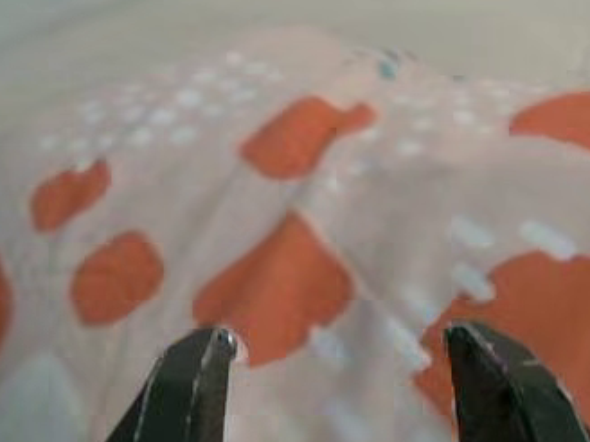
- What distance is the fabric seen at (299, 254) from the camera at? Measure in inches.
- 10.5 in.
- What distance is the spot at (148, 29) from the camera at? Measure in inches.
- 33.1 in.
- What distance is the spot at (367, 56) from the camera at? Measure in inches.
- 16.2 in.
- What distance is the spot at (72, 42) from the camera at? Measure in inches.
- 33.4 in.
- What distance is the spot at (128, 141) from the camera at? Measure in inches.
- 13.9 in.
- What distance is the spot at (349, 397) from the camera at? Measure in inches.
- 8.7 in.
